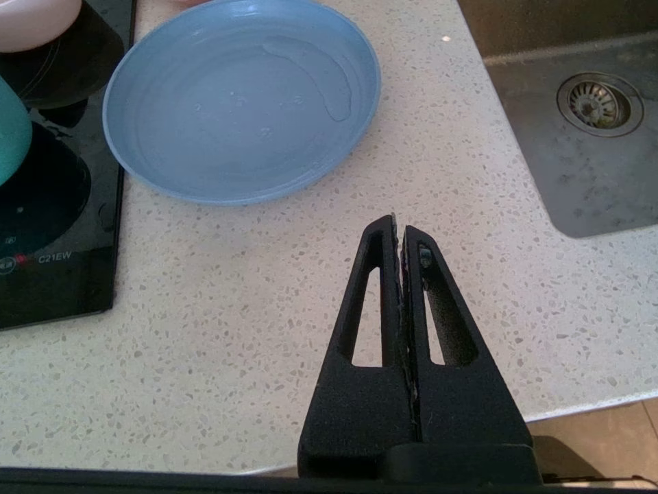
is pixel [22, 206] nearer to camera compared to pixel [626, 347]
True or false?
False

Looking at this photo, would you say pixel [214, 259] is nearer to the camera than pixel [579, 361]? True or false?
False

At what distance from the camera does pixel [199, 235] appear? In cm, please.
Looks like 31.0 cm.

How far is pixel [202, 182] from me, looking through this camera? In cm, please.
I'd say 32.0 cm.

